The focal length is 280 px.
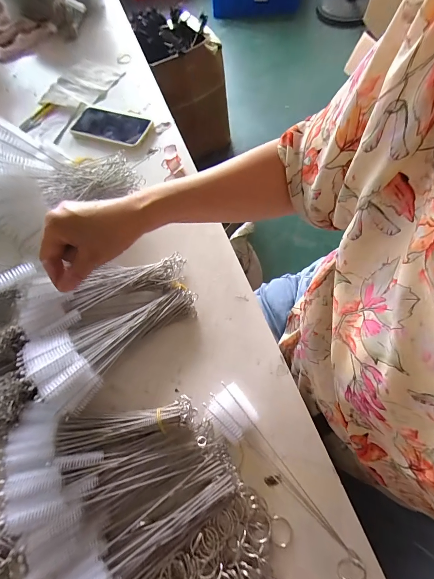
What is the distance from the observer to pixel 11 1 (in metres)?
0.688

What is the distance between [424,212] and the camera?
0.154 m

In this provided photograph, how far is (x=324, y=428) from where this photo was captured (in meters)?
0.343

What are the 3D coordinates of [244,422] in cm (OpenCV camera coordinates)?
(3.1, 15.1, 31.8)

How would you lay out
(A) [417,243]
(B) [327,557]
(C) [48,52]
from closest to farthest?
(A) [417,243], (B) [327,557], (C) [48,52]

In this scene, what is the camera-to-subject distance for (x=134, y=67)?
632 millimetres

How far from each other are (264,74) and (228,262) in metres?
1.560

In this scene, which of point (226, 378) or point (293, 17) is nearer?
point (226, 378)

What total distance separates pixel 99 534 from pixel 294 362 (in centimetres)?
28.6

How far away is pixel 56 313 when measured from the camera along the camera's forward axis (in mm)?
346

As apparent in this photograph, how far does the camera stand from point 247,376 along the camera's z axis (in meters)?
0.347

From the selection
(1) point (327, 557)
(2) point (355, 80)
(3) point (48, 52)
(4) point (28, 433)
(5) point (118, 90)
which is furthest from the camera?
(3) point (48, 52)

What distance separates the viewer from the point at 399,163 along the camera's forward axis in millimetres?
163

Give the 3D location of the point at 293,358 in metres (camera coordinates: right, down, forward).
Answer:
(0.105, 0.096, 0.383)

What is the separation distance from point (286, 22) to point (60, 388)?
1830 millimetres

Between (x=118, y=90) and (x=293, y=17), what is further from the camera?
(x=293, y=17)

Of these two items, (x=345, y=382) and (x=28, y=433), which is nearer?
(x=345, y=382)

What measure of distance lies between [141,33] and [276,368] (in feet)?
4.541

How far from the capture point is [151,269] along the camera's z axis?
1.285ft

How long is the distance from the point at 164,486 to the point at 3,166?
0.415m

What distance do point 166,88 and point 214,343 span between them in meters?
1.220

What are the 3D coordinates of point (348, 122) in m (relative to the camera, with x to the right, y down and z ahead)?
(0.095, -0.121, 0.201)

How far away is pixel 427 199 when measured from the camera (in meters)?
0.157
